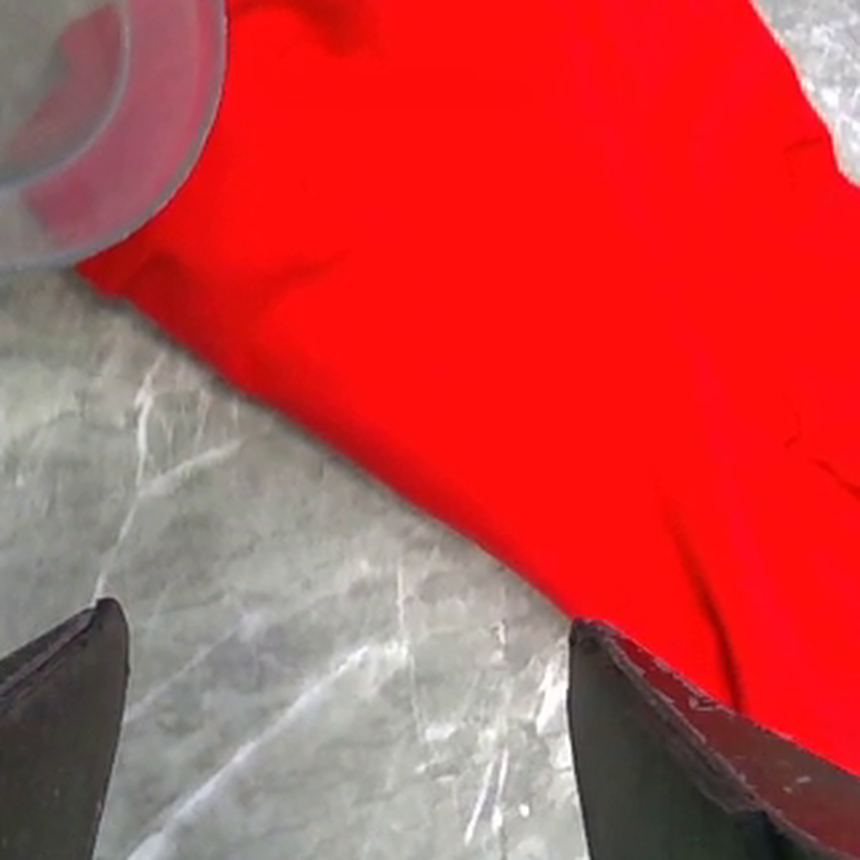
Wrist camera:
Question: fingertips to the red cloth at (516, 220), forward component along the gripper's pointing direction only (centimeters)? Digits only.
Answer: 17.3

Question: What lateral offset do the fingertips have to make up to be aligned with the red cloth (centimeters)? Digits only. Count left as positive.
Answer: -4.1

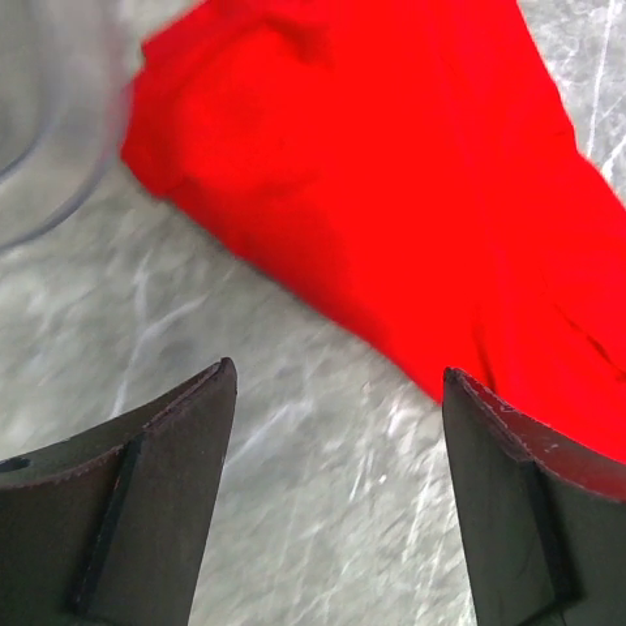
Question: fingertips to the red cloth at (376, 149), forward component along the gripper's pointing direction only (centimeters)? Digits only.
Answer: 14.5

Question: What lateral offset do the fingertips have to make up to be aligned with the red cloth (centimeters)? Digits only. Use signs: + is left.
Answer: -1.3

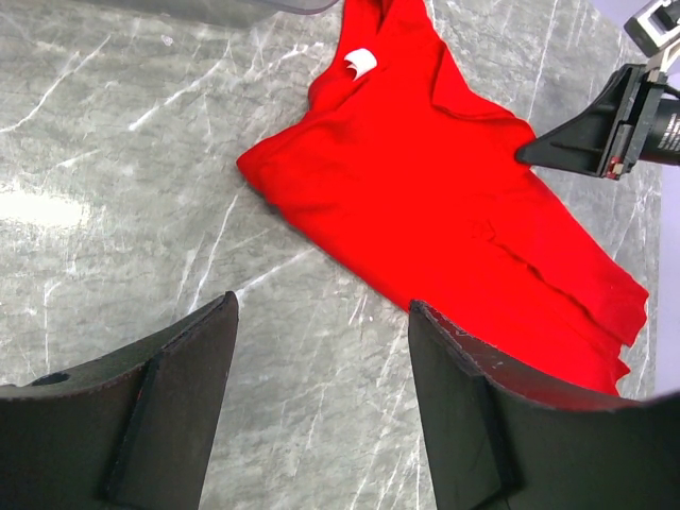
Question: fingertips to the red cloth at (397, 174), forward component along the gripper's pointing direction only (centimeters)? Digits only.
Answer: 20.4

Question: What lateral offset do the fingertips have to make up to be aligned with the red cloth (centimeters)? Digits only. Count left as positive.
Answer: -5.5

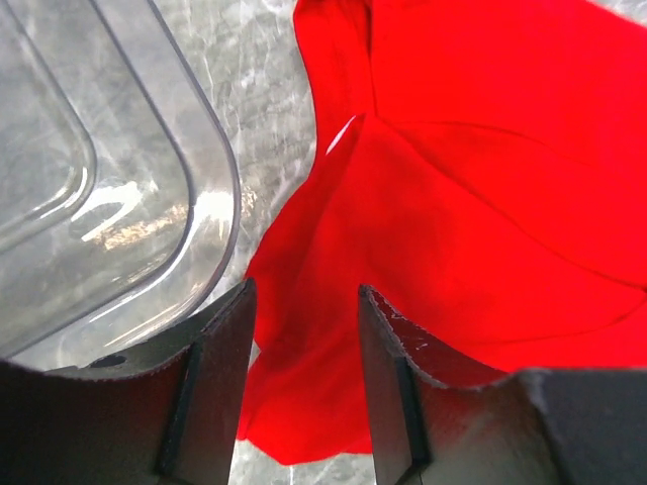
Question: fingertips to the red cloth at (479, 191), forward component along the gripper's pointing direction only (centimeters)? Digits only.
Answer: 6.1

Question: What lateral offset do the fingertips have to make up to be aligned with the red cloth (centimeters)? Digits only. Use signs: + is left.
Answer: -8.1

